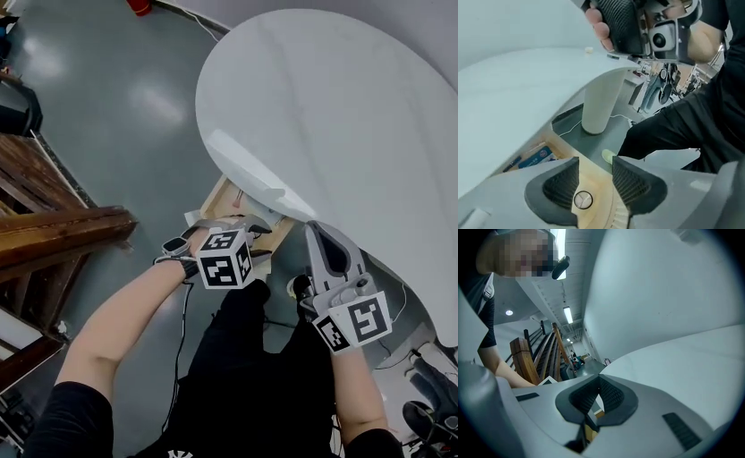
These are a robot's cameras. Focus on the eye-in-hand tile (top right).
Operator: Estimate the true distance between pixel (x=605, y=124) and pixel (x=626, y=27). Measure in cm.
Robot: 84.0 cm.
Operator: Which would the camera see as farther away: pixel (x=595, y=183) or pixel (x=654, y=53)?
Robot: Pixel (x=595, y=183).
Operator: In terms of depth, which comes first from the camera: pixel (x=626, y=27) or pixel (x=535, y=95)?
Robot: Pixel (x=626, y=27).
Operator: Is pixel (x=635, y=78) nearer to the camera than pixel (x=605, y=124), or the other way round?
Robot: Pixel (x=605, y=124).
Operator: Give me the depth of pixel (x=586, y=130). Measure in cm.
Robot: 90.9 cm.
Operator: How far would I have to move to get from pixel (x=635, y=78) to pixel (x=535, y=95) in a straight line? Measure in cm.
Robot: 153.6 cm.
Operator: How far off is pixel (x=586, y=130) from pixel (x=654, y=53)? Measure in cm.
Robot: 87.0 cm.
